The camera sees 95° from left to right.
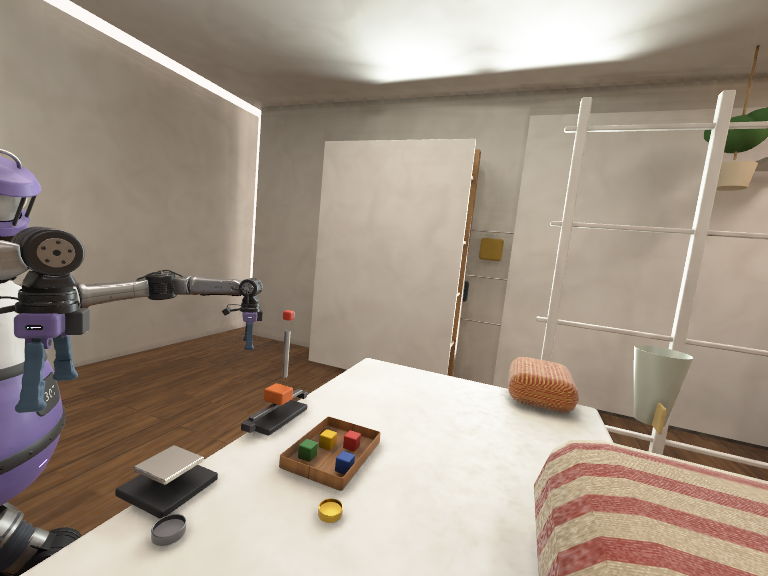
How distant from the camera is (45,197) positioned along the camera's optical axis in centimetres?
284.6

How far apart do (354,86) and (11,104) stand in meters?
2.741

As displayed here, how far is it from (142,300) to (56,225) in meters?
1.019

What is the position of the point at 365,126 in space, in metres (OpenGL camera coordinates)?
(-0.208, 1.819, -3.976)

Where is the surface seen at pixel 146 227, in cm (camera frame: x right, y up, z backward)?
(-244.5, 62.3, -363.4)

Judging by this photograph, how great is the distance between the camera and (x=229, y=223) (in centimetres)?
464.0

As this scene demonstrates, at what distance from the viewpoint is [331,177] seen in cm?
357.0

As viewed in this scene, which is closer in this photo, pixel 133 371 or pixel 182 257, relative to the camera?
pixel 133 371

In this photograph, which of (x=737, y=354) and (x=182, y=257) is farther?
(x=182, y=257)

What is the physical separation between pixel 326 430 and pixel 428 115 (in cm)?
355.9

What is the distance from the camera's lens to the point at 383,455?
97.9 cm

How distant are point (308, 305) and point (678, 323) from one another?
356.1 centimetres

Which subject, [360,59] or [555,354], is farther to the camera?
[555,354]

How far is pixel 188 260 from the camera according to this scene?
414.3 cm

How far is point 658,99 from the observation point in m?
3.000

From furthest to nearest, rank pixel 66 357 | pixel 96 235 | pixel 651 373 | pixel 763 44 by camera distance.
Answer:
pixel 96 235 → pixel 763 44 → pixel 651 373 → pixel 66 357

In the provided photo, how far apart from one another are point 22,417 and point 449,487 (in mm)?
992

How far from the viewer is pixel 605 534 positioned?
465 mm

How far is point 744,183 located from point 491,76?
2.048m

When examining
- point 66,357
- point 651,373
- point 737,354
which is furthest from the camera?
point 737,354

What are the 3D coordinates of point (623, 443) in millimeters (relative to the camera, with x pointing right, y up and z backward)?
(1892, -1228, -2788)

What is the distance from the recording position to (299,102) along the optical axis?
4.198 metres

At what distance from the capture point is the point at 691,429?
3.035 m
